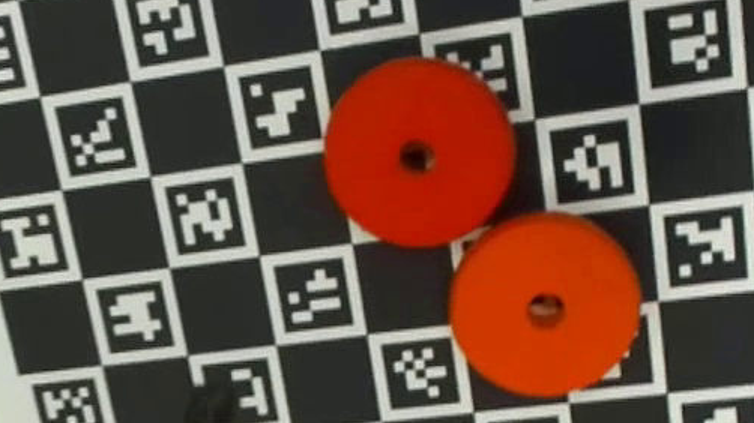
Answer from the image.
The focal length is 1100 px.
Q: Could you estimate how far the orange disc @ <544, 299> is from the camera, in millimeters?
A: Around 222 millimeters.
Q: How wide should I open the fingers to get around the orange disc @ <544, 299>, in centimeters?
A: It's about 3.6 centimeters across.
